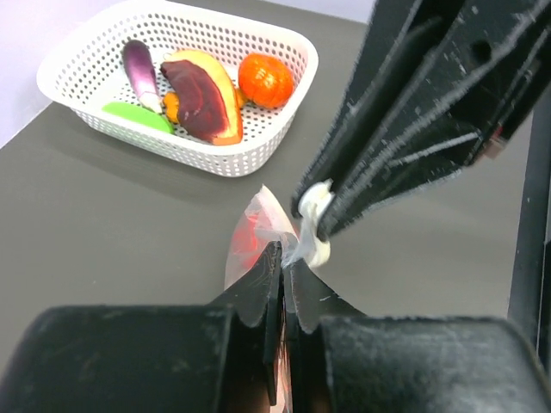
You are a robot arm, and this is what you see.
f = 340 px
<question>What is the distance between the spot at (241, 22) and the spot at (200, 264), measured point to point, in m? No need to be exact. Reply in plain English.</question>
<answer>The estimated distance from the spot at (200, 264) to the spot at (241, 22) is 0.36 m.</answer>
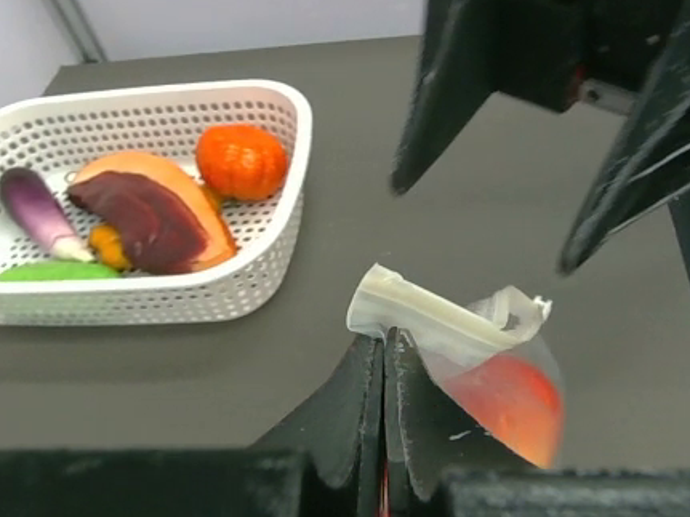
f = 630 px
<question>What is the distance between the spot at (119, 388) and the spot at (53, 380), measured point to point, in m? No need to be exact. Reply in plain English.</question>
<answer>The estimated distance from the spot at (53, 380) to the spot at (119, 388) is 0.06 m.</answer>
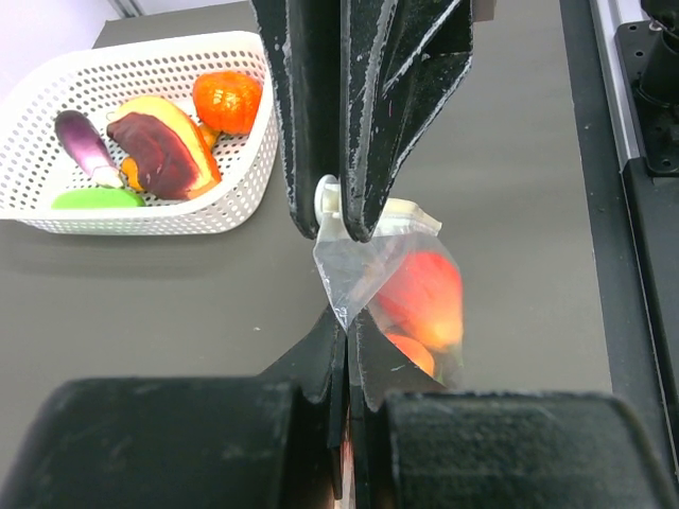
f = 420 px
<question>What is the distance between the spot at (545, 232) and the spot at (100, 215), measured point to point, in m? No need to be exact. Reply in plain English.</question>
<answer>The estimated distance from the spot at (100, 215) to the spot at (545, 232) is 0.41 m.</answer>
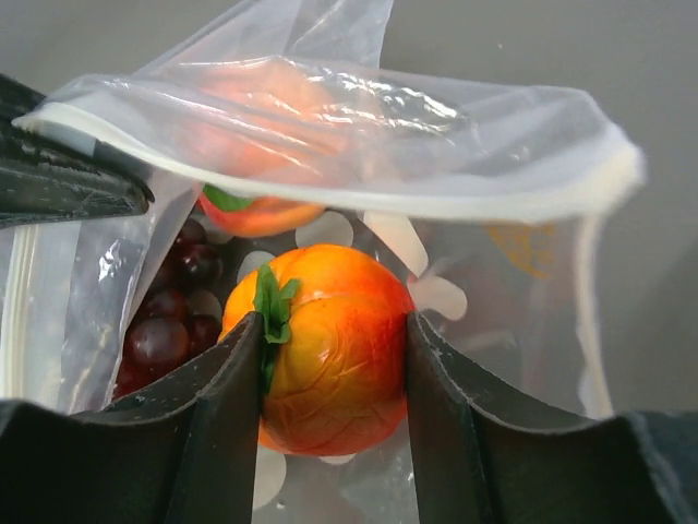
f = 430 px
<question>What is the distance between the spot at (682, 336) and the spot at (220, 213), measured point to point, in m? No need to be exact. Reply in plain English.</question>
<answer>The estimated distance from the spot at (220, 213) to the spot at (682, 336) is 0.21 m.</answer>
